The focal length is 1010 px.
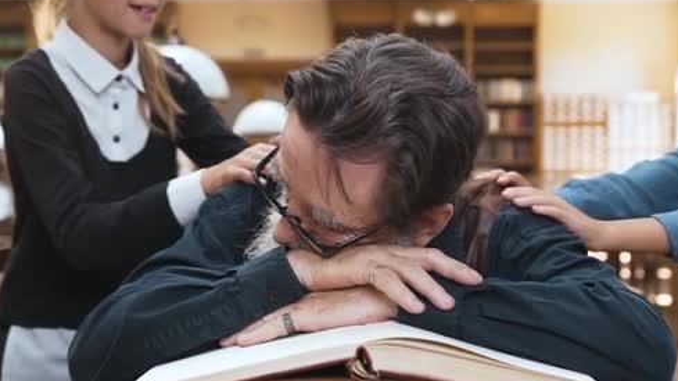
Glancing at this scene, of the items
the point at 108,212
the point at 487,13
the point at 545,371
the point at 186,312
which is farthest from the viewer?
the point at 487,13

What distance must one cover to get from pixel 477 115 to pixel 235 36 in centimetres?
1257

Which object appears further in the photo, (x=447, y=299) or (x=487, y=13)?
(x=487, y=13)

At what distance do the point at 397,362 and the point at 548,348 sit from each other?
0.84ft

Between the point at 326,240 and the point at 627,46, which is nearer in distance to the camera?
the point at 326,240

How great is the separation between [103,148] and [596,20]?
12755 millimetres

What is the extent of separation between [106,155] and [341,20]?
451 inches

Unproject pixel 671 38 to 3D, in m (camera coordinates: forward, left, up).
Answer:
(13.49, -4.47, 2.05)

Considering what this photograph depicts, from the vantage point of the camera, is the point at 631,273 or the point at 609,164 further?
the point at 609,164

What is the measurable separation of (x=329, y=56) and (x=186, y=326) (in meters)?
0.34

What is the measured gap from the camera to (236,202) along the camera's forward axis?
1.40 meters

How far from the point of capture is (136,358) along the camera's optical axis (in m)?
1.13

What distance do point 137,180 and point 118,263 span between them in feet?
0.72

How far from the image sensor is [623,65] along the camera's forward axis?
13627mm

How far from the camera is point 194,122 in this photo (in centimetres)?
184

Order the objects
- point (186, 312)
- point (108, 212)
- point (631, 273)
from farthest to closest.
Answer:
1. point (631, 273)
2. point (108, 212)
3. point (186, 312)

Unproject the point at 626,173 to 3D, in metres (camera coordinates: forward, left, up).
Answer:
(1.69, -0.48, 0.03)

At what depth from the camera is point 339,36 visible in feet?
43.0

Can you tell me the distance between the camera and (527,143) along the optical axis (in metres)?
13.4

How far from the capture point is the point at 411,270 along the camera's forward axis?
1.09 meters

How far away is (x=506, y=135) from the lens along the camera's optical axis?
43.6 ft

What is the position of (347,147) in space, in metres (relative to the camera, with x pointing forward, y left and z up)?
(1.08, -0.01, 0.05)

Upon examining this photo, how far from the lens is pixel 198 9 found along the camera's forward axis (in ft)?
44.2
